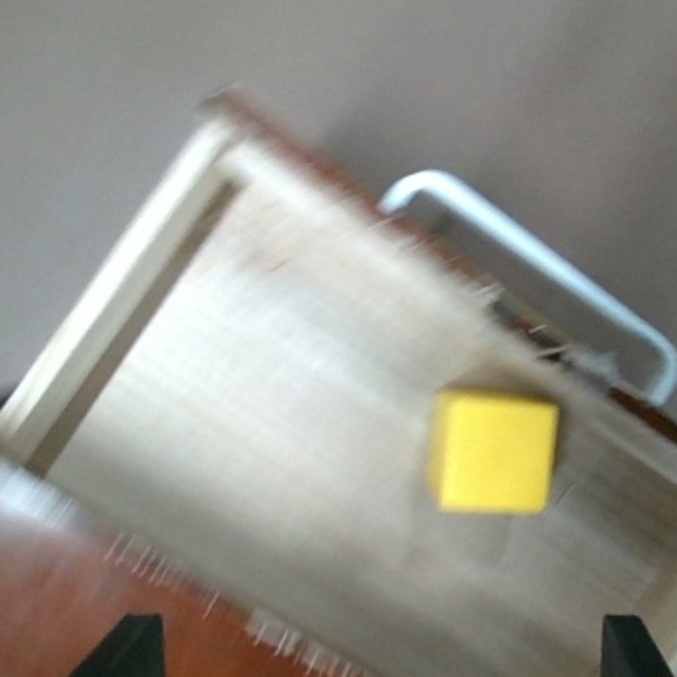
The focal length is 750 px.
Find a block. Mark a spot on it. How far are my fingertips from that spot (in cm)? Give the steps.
Where the fingertips would meet: pixel (384, 634), depth ≈ 16.4 cm
Block: pixel (491, 454), depth ≈ 35.5 cm
Ahead = object depth - fingertip depth = 35.5 - 16.4 = 19.1 cm
Right of the fingertips ≈ 3.9 cm
Down from the fingertips ≈ -1.4 cm
Total distance = √(ahead² + right² + down²) = √(19.1² + 3.9² + (-1.4)²) = 19.5 cm
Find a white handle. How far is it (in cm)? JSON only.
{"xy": [445, 189], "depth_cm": 42.2}
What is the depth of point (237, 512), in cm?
36.7
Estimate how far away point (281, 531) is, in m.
0.370
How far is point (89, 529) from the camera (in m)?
0.278
